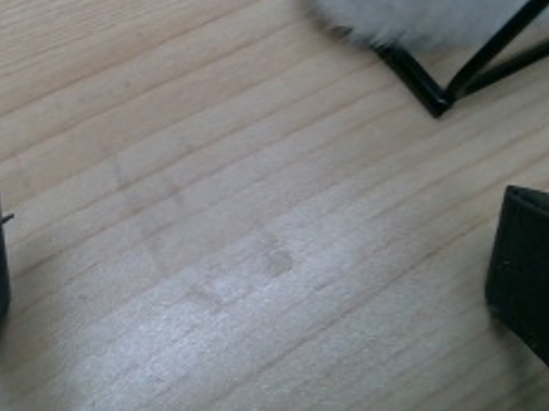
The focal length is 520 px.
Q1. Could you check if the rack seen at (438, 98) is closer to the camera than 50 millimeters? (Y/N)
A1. N.

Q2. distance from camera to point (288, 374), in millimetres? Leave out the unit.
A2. 100

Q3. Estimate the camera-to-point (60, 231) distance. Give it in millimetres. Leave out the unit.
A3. 105

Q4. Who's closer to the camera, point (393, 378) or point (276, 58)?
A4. point (393, 378)

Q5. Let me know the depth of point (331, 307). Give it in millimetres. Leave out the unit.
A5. 105

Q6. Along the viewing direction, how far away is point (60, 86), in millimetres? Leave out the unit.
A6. 118

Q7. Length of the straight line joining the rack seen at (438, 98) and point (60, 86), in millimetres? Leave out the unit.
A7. 89

